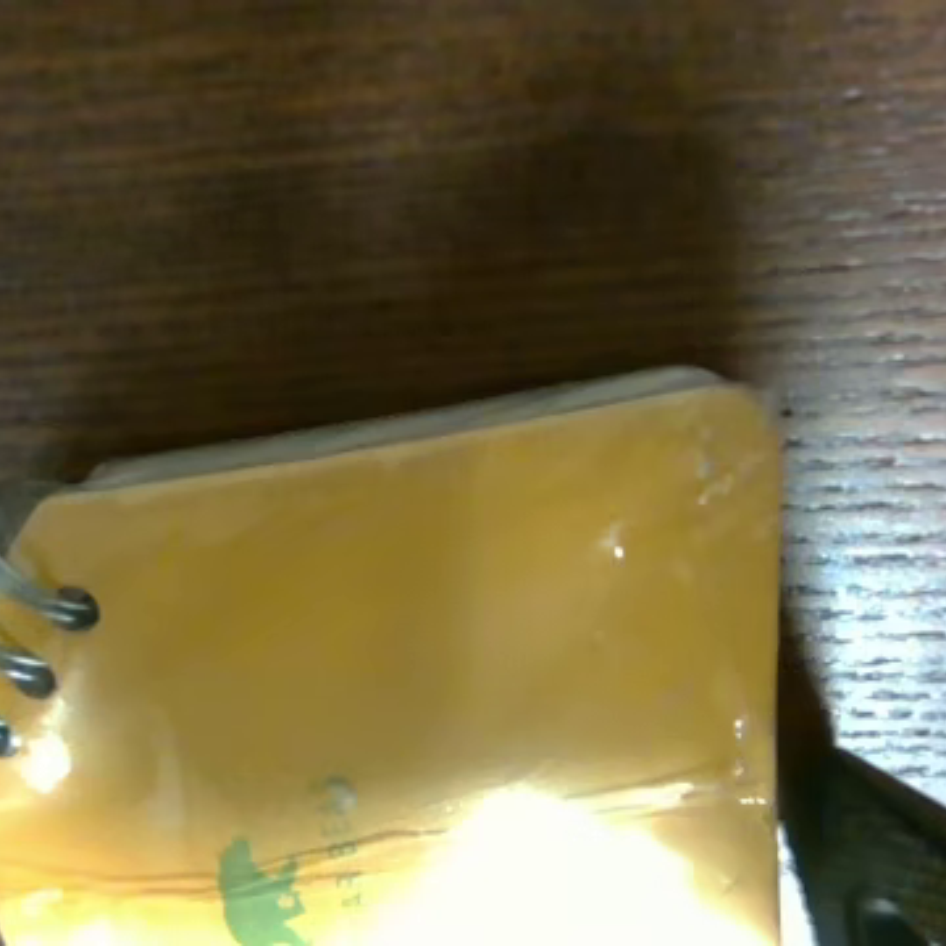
How far away is the yellow notepad at (395,721) from the hand's fingertips?
=> ~1.0 inches
